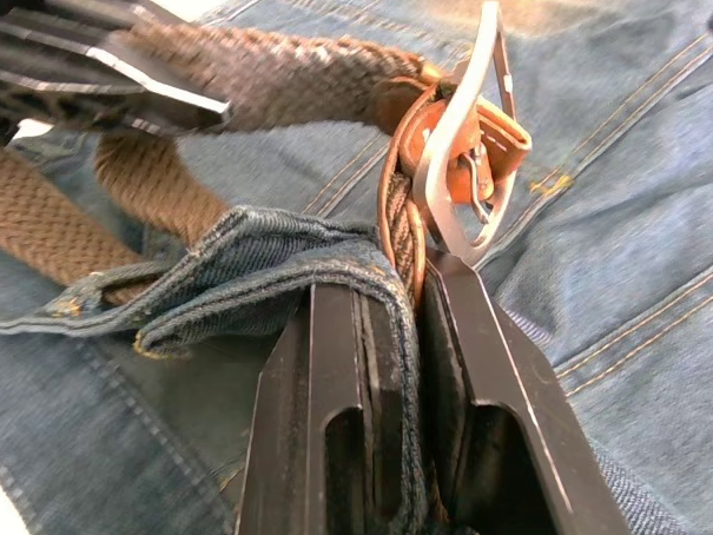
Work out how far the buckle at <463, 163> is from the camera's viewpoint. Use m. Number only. 0.106
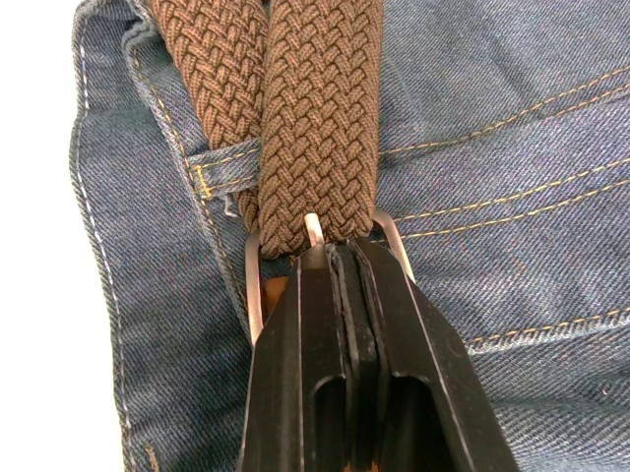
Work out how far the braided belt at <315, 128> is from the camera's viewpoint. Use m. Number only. 0.096
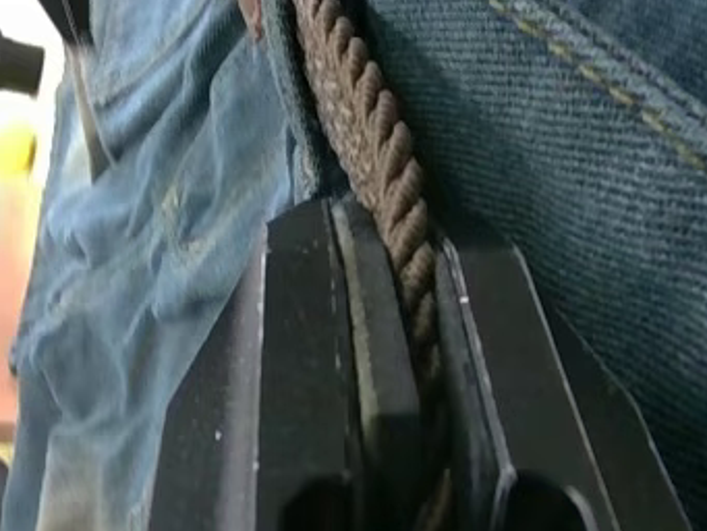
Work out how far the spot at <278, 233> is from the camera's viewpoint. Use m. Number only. 0.075
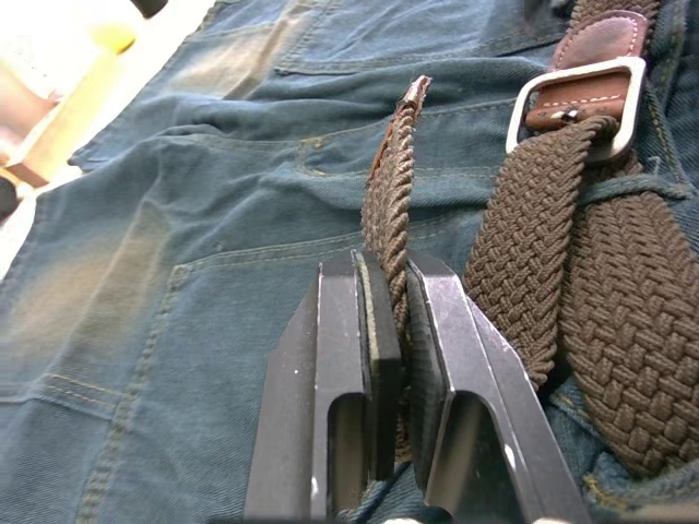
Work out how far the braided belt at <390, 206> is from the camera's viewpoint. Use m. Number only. 0.087
